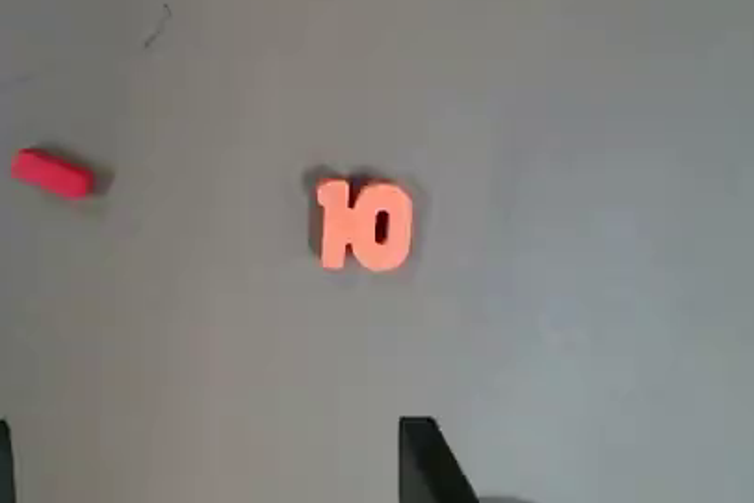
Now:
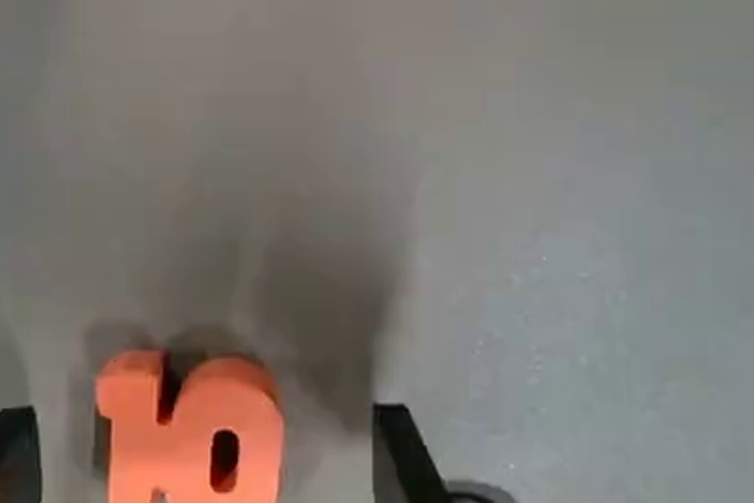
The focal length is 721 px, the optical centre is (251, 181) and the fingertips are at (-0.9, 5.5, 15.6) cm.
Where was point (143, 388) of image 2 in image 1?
[341, 190]
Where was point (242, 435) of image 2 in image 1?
[391, 212]
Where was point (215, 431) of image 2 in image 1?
[377, 211]
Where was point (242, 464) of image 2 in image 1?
[391, 227]
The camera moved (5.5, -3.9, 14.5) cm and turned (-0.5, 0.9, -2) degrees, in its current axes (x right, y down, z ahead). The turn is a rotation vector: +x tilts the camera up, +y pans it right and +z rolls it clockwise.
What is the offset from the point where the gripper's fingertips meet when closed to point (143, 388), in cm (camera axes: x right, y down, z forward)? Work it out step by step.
In image 1: (341, 190)
Lens distortion: small
Without the rotation = (341, 190) rotated by (0.5, -0.9, 2) degrees = (329, 187)
Disparity in y = 187 − 388 = -201 px
Pixels from centre = 187 − 181 = 6 px
Depth = (focal length × move down − pixels from centre × move ahead) ÷ disparity = (721 × (-3.9) − 6 × 14.5) ÷ (-201) = (-2811.9 − 87) ÷ (-201) = -2898.9 ÷ (-201) = 14.4 cm
Right of the camera = (x − centre x) × depth ÷ focal length = (143 − 251) × 14.4 ÷ 721 = -2.2 cm
Down from the camera = (y − centre y) × depth ÷ focal length = (388 − 181) × 14.4 ÷ 721 = 4.1 cm
From the fingertips = (right, down, depth) − fingertips = (-2.2, 4.1, 14.4) − (-0.9, 5.5, 15.6) = (-1.3, -1.4, -1.2) cm
Between the fingers? maybe
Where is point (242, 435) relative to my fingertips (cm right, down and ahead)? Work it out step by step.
In image 1: (391, 212)
Lens distortion: small
Without the rotation = (391, 212) rotated by (0.5, -0.9, 2) degrees = (378, 210)
Disparity in y = 210 − 435 = -225 px
Pixels from centre = 210 − 181 = 29 px
Depth = (focal length × move down − pixels from centre × move ahead) ÷ disparity = (721 × (-3.9) − 29 × 14.5) ÷ (-225) = (-2811.9 − 420.5) ÷ (-225) = -3232.4 ÷ (-225) = 14.4 cm
Right of the camera = (x − centre x) × depth ÷ focal length = (242 − 251) × 14.4 ÷ 721 = -0.2 cm
Down from the camera = (y − centre y) × depth ÷ focal length = (435 − 181) × 14.4 ÷ 721 = 5.1 cm
From the fingertips = (right, down, depth) − fingertips = (-0.2, 5.1, 14.4) − (-0.9, 5.5, 15.6) = (0.7, -0.4, -1.2) cm
Between the fingers? yes
